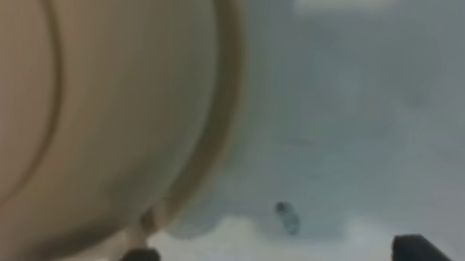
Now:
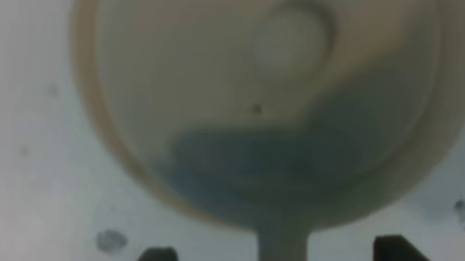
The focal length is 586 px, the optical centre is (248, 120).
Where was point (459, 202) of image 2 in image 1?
[280, 205]
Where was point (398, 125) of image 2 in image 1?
[194, 124]
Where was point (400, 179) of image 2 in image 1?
[209, 186]
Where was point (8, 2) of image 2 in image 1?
out of view
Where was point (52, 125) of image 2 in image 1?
out of view
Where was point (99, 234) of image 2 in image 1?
out of view
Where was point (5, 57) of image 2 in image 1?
out of view
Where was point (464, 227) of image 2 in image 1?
[292, 235]
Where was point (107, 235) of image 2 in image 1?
out of view
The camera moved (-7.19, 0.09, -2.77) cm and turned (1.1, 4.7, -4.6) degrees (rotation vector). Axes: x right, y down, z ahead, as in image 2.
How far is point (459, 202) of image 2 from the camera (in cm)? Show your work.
Same point in image 1: (280, 205)
Lens distortion: small
Corrected for the turn = (280, 205) rotated by (-1.1, -4.7, 4.6) degrees = (225, 217)
Shift in x = 225 − 459 = -234 px
Pixels from centre = 225 − 248 = -23 px
Depth = (focal length × move right − pixels from centre × move ahead) / shift = (586 × (-7.19) − (-23) × (-2.77)) / (-234) = (-4213.34 − 63.71) / (-234) = -4277.05 / (-234) = 18.3 cm
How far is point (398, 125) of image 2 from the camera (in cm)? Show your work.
Same point in image 1: (194, 124)
Lens distortion: small
Corrected for the turn = (194, 124) rotated by (-1.1, -4.7, 4.6) degrees = (144, 129)
Shift in x = 144 − 398 = -254 px
Pixels from centre = 144 − 248 = -104 px
Depth = (focal length × move right − pixels from centre × move ahead) / shift = (586 × (-7.19) − (-104) × (-2.77)) / (-254) = (-4213.34 − 288.08) / (-254) = -4501.42 / (-254) = 17.7 cm
